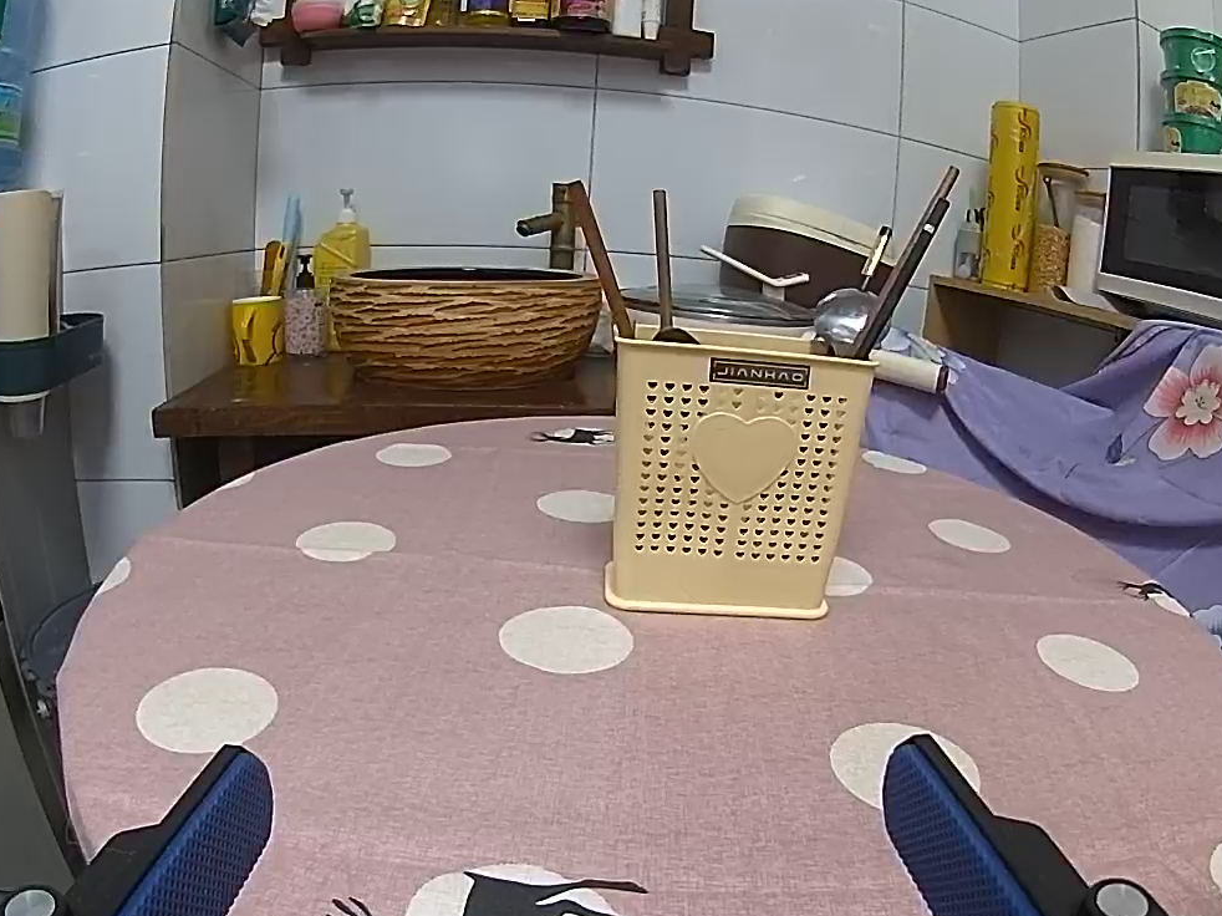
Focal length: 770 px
The cream perforated utensil holder has a width of 12.9 cm.
Of the woven basin and the cream perforated utensil holder, the lower depth value goes to the cream perforated utensil holder.
The straight-line distance between the purple flowered cloth at column 1200, row 446 and the woven basin at column 432, row 327 is 94.1 cm.
